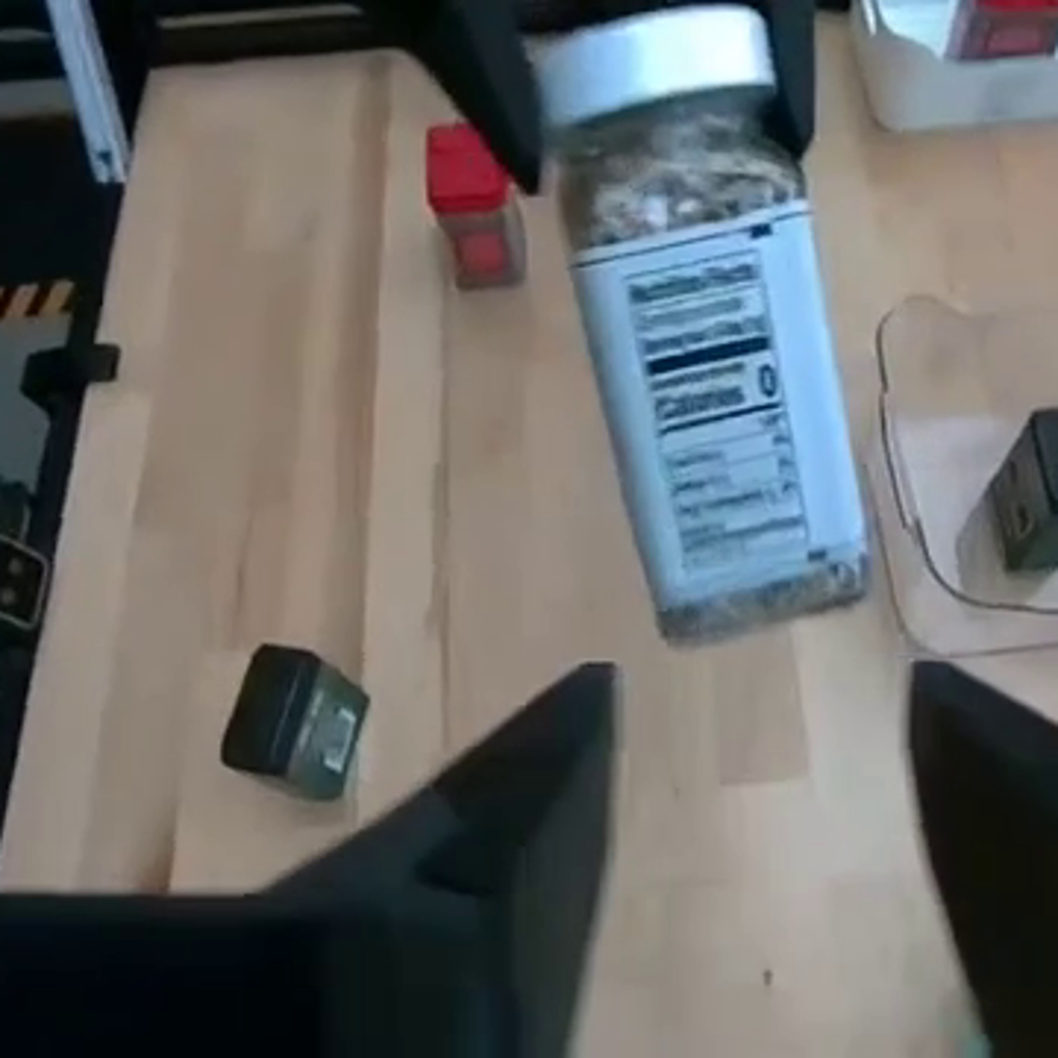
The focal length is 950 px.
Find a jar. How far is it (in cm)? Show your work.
Pixel: (697, 274)
Edge pixels: (588, 343), (825, 300)
Span in pixels = √((825 - 588)² + (343 - 300)²) = 241 px
Actual span ≈ 4.2 cm
Distance from the camera = focal length · actual span / span in pixels = 950 · 4.2 / 241 = 16.6 cm
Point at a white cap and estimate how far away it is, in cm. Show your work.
Pixel: (671, 54)
Edge pixels: (538, 82), (767, 42)
Span in pixels = √((767 - 538)² + (82 - 42)²) = 232 px
Actual span ≈ 3.9 cm
Distance from the camera = focal length · actual span / span in pixels = 950 · 3.9 / 232 = 16.0 cm
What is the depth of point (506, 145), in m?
0.167
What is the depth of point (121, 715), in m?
0.512
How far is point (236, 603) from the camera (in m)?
0.537
